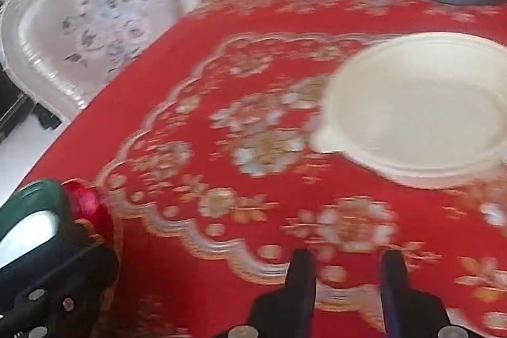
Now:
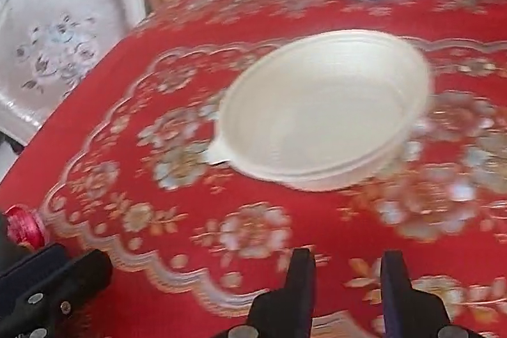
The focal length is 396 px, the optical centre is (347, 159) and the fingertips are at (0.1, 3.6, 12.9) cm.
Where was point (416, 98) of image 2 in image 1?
out of view
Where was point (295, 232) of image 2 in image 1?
[400, 228]
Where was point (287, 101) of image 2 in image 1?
[386, 96]
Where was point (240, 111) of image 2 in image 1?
[343, 102]
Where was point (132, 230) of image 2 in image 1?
[210, 216]
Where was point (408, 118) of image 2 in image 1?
out of view
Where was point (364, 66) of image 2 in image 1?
[465, 69]
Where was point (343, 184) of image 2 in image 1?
[449, 184]
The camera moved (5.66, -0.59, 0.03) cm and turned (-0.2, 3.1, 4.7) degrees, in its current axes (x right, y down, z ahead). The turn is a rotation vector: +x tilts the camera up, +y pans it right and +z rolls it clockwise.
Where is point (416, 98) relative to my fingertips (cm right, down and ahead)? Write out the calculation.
Same point in image 1: out of view, so can't triangulate
Depth by eye ≈ 22.9 cm
Right of the camera = (x - centre x) × depth / focal length = (416 - 347) × 22.9 / 396 = 4.0 cm
Down from the camera = (y - centre y) × depth / focal length = (98 - 159) × 22.9 / 396 = -3.5 cm
Offset = (right, down, depth) - fingertips = (4.0, -3.5, 22.9) - (0.1, 3.6, 12.9) = (3.9, -7.1, 10.0) cm
Would closing now pinch that exact spot? no
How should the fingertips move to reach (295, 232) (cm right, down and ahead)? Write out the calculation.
Same point in image 1: (400, 228)
Lens distortion: small
Corrected for the turn = (400, 228) rotated by (0.2, -3.1, -4.7) degrees = (384, 222)
Shift in x = 384 - 295 = 89 px
Pixels from centre = 384 - 347 = 37 px
Depth = (focal length × move right - pixels from centre × move ahead) / shift = (396 × 5.66 - 37 × 0.03) / 89 = (2241.36 - 1.11) / 89 = 2240.25 / 89 = 25.2 cm
Right of the camera = (x - centre x) × depth / focal length = (295 - 347) × 25.2 / 396 = -3.3 cm
Down from the camera = (y - centre y) × depth / focal length = (232 - 159) × 25.2 / 396 = 4.6 cm
Offset = (right, down, depth) - fingertips = (-3.3, 4.6, 25.2) - (0.1, 3.6, 12.9) = (-3.4, 1.0, 12.3) cm
Would closing now pinch that exact spot? no
